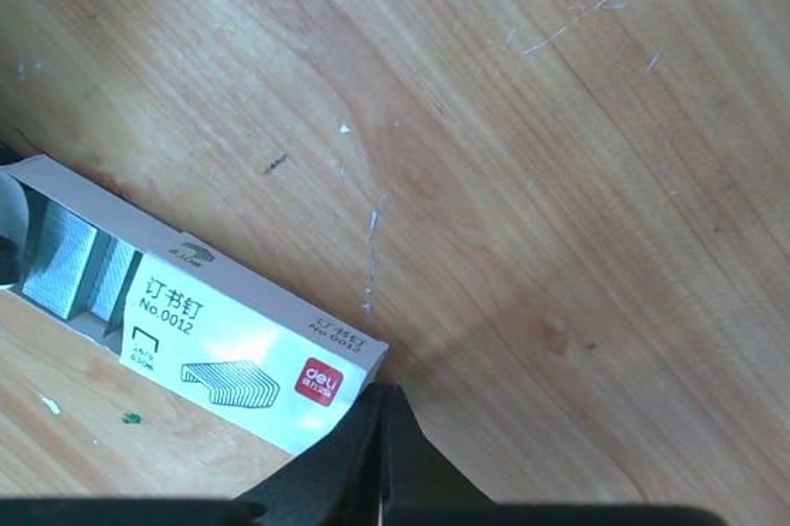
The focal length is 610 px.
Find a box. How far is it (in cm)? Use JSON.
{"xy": [216, 333], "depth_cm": 12.9}
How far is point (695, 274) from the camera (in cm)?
12.5
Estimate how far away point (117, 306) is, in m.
0.141
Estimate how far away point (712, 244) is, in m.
0.122
